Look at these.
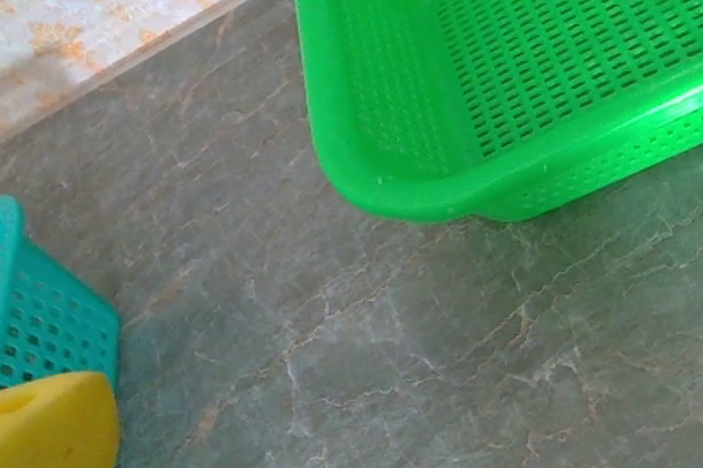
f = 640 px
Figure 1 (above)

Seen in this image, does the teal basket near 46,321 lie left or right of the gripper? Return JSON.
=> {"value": "left"}
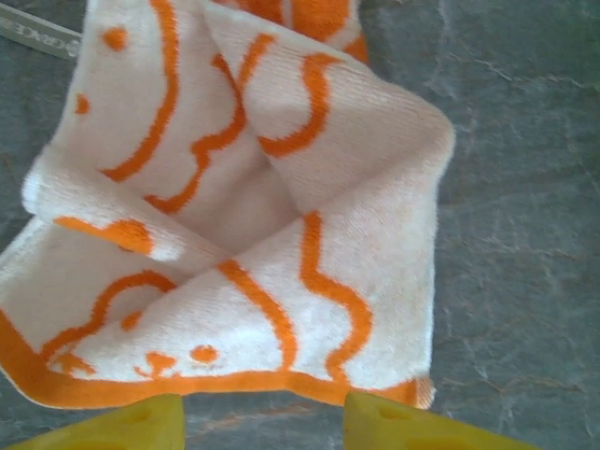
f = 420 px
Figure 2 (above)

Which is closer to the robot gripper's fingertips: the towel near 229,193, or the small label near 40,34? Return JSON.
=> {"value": "towel"}
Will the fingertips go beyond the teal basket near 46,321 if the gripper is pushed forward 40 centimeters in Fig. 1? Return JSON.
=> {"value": true}
